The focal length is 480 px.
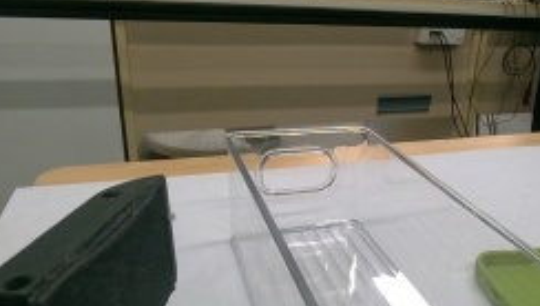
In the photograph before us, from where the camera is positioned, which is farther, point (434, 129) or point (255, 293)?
point (434, 129)

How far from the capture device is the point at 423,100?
1643mm

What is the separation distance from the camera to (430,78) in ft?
5.293

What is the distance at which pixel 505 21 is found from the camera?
124.6cm

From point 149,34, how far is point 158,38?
0.99 inches

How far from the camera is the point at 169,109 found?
1473mm

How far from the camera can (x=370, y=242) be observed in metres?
0.325

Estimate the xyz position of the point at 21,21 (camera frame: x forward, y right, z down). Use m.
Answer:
(1.287, -0.603, -0.323)

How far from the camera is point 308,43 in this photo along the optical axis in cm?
148.3

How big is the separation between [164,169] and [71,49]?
96.6 cm

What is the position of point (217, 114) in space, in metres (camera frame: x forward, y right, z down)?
(1.510, -0.152, -0.118)

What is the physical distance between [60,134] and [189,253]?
1194mm

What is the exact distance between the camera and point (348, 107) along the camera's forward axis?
1.595 metres

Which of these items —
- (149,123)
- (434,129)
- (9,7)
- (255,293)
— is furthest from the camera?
(434,129)

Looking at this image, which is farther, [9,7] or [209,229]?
[9,7]

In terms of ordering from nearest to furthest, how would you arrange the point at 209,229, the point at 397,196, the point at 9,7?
the point at 397,196 → the point at 209,229 → the point at 9,7

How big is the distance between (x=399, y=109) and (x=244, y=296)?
4.802 ft

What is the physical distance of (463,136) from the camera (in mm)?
1726

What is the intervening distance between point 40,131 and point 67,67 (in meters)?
0.188

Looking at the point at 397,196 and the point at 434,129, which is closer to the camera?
the point at 397,196

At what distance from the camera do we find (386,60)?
1.557 m

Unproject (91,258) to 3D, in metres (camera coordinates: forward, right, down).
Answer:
(0.069, -0.024, 0.014)
